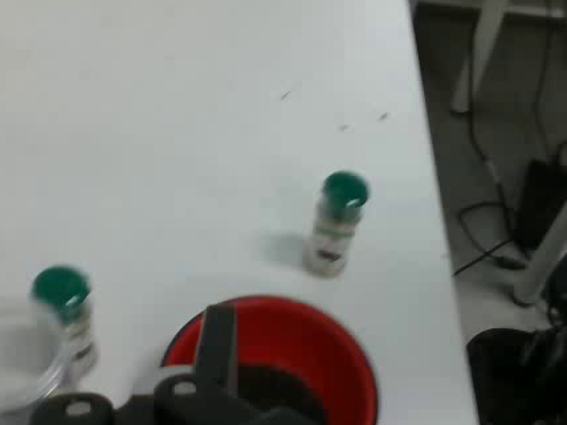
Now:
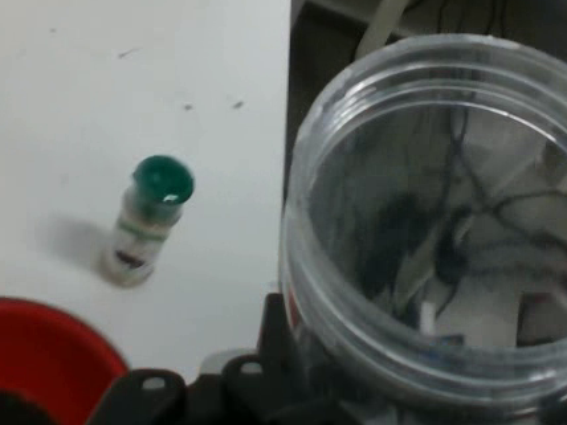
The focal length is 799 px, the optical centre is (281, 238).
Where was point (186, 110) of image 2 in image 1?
[342, 130]
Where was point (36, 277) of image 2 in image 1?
[262, 281]
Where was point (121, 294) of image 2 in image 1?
[326, 283]
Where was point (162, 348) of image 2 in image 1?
[366, 319]
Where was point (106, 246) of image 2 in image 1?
[308, 248]
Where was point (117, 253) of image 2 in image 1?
[318, 252]
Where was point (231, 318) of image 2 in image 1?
[414, 288]
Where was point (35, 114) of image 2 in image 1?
[232, 159]
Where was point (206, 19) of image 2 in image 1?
[343, 51]
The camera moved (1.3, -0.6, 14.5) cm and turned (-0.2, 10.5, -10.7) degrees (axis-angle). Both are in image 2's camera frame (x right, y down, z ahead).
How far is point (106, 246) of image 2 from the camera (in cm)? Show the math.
Match in image 1: (308, 248)
Lens distortion: small
Corrected for the turn = (308, 248) rotated by (0.2, -10.5, 10.7) degrees = (159, 236)
Shift in x = 159 - 106 = 53 px
Pixels from centre = 159 - 281 = -122 px
Depth = (focal length * move right - pixels from centre * move ahead) / shift = (799 * 1.3 - (-122) * 14.5) / 53 = (1038.7 - (-1769)) / 53 = 2807.7 / 53 = 53.0 cm
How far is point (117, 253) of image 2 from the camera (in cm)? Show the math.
Match in image 1: (318, 252)
Lens distortion: small
Corrected for the turn = (318, 252) rotated by (0.2, -10.5, 10.7) degrees = (169, 242)
Shift in x = 169 - 117 = 52 px
Pixels from centre = 169 - 281 = -112 px
Depth = (focal length * move right - pixels from centre * move ahead) / shift = (799 * 1.3 - (-112) * 14.5) / 52 = (1038.7 - (-1624)) / 52 = 2662.7 / 52 = 51.2 cm
